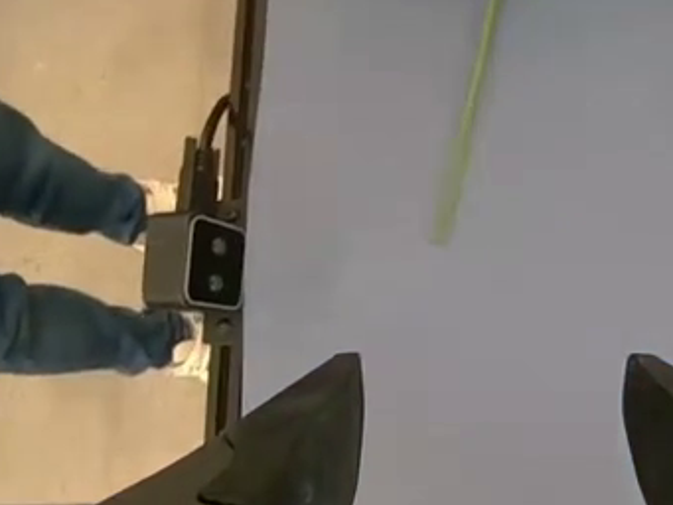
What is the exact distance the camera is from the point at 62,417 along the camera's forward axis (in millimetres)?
1459

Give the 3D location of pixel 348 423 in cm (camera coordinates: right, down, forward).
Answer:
(0.2, 2.4, 9.0)

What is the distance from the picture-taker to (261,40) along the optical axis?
1.227 feet

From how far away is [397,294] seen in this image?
323 mm

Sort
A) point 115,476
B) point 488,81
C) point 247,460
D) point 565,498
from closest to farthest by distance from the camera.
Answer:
point 247,460 < point 565,498 < point 488,81 < point 115,476

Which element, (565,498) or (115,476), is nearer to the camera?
(565,498)

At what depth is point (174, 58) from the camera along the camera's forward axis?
1.406 meters

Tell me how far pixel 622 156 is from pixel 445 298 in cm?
10.9

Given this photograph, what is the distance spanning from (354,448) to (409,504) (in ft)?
0.765

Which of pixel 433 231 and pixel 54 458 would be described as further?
pixel 54 458

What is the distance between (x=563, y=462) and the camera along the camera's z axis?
0.279m

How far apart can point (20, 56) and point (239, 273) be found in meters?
1.474

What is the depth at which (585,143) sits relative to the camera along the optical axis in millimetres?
294

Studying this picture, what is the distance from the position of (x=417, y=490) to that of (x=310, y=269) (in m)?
0.126

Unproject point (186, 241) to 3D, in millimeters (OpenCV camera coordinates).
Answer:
(-69, -5, 317)

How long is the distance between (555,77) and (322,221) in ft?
0.461

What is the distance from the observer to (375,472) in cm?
31.5

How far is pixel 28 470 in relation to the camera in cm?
148.2

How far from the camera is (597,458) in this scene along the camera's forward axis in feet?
0.895

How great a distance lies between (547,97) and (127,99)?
1280 millimetres

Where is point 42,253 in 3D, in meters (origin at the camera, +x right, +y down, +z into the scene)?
(-0.617, 0.004, 1.467)

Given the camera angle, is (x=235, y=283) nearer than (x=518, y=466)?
No

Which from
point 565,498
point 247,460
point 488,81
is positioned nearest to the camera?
point 247,460
